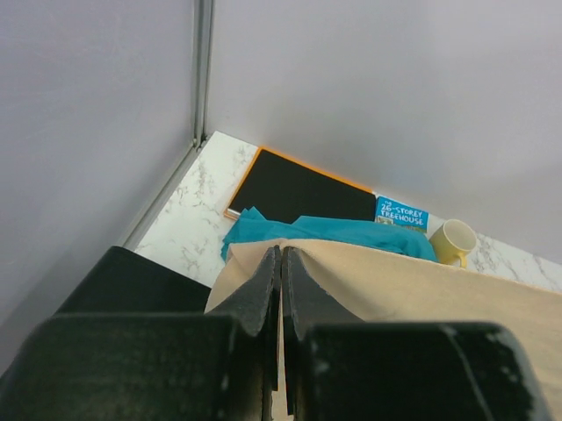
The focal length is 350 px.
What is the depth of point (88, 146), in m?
0.485
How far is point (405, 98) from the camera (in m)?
0.684
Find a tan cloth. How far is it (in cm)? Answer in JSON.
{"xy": [421, 289], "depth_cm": 19.2}
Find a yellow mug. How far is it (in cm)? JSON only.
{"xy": [452, 241], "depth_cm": 76.9}
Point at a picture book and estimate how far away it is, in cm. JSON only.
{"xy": [401, 213], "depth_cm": 83.9}
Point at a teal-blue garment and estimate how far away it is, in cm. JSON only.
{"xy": [334, 232], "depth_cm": 72.3}
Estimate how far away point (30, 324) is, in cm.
50.7
